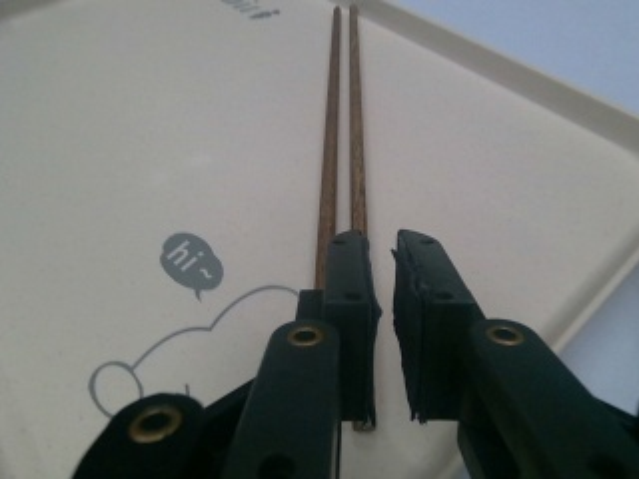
Please tell me the depth of the spot at pixel column 550, row 132 as seen from the camera. [meters] Format: JSON
Answer: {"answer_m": 0.195}
Estimate depth: the spot at pixel column 484, row 148. [meters] Format: JSON
Answer: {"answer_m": 0.192}
What distance separates the spot at pixel column 420, row 330 from the camera in meters? Format: JSON
Answer: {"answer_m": 0.076}
Tell me how far into the scene the spot at pixel column 468, row 64 sits, measured from the camera. [meters] Format: JSON
Answer: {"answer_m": 0.228}
Report the depth value at the spot at pixel column 248, row 304. [meters] Format: JSON
Answer: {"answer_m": 0.156}
